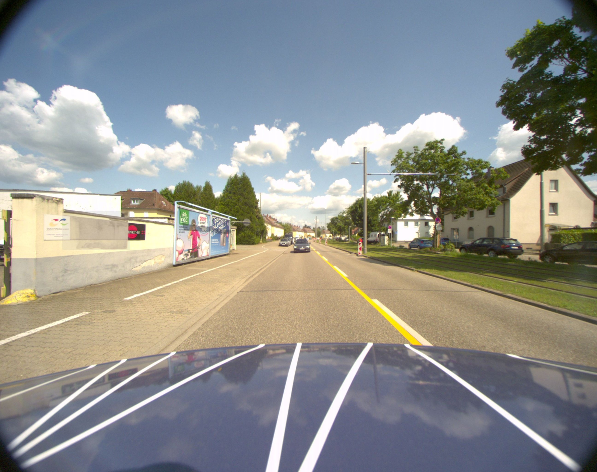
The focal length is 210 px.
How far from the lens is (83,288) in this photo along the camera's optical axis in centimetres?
579

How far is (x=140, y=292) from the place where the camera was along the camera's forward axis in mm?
6026

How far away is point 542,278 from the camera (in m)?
8.83

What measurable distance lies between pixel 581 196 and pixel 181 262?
44880 mm

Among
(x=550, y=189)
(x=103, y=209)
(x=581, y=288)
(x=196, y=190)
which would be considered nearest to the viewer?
(x=581, y=288)

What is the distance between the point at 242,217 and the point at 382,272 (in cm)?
3086

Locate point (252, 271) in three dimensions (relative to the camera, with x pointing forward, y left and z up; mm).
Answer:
(10199, 2287, -1605)

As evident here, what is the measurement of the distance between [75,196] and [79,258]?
13.6m

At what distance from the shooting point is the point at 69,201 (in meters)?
14.2

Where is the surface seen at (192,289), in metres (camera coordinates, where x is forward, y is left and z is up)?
(6.63, 3.39, -1.60)

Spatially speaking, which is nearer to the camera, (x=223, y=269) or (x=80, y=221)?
(x=80, y=221)

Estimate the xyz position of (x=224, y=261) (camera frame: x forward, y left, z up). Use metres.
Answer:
(13.78, 4.94, -1.52)

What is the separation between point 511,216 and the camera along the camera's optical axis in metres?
26.6

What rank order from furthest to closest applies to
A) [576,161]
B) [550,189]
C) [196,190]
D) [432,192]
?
[196,190]
[550,189]
[432,192]
[576,161]

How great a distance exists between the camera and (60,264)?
5200 millimetres

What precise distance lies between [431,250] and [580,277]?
47.9 ft

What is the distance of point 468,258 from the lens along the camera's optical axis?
653 inches

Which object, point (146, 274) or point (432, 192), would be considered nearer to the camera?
point (146, 274)

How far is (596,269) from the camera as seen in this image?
402 inches

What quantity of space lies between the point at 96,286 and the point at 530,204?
135ft

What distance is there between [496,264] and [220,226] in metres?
18.3

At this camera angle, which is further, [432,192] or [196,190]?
[196,190]

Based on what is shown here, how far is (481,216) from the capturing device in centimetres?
3078
